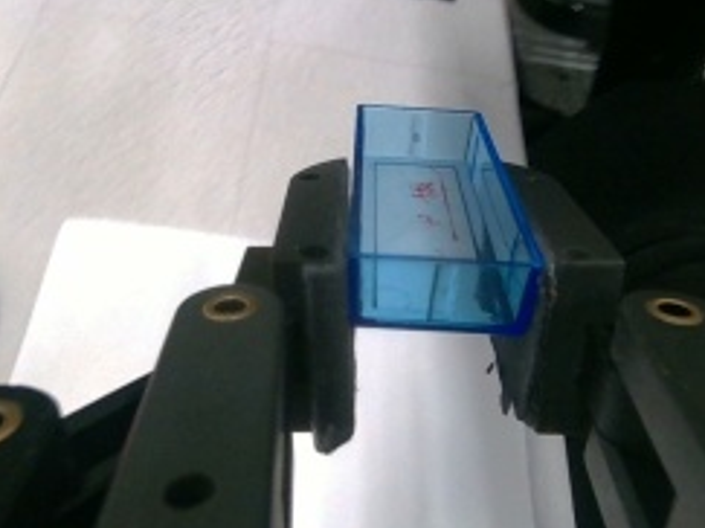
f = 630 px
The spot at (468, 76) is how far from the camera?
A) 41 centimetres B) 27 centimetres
B) 27 centimetres
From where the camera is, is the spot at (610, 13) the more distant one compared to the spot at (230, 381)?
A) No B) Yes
B) Yes
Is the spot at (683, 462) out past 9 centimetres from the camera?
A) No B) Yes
A) No
